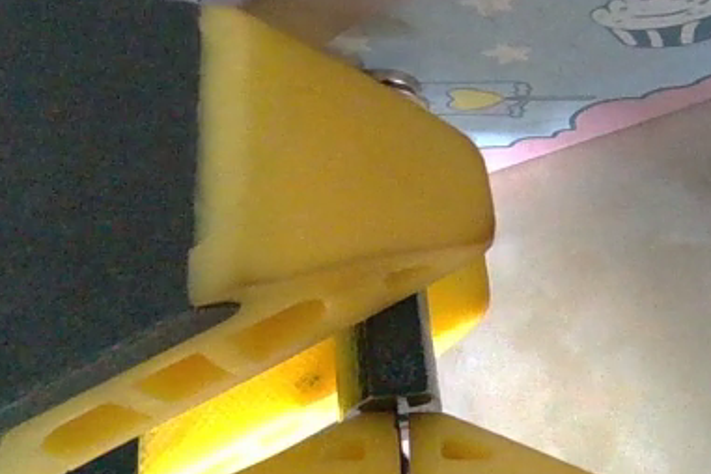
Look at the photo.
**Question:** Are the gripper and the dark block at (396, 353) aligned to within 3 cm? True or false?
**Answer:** true

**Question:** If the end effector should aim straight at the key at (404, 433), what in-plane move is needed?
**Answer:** right: 0.0 cm, up: 0.9 cm

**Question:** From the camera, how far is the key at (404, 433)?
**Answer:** about 8.4 cm

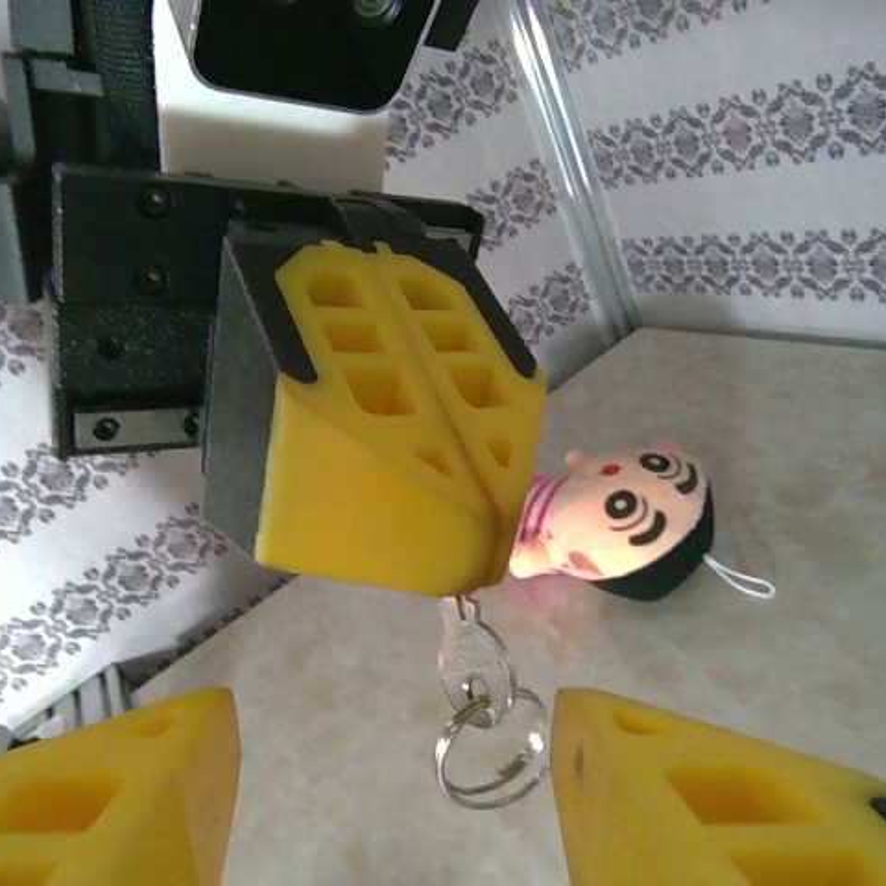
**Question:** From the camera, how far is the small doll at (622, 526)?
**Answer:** about 47.4 cm

